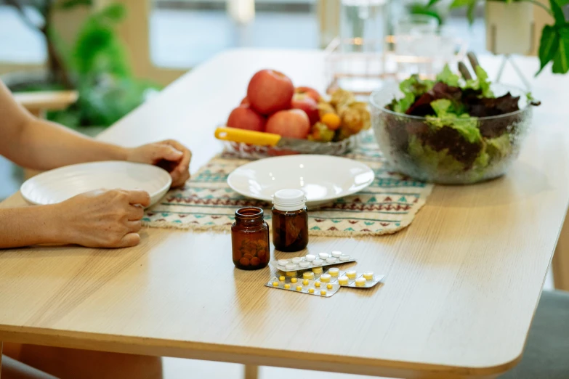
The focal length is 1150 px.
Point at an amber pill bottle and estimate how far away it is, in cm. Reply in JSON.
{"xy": [290, 221], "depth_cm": 148.2}
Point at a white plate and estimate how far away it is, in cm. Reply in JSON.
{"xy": [94, 180], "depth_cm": 172.6}
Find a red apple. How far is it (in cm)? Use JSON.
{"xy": [269, 91], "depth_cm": 183.7}
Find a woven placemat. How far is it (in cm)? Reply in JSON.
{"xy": [326, 220], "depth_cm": 159.5}
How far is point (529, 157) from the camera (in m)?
1.824
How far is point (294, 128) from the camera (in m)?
1.827
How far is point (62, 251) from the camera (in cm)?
151.1
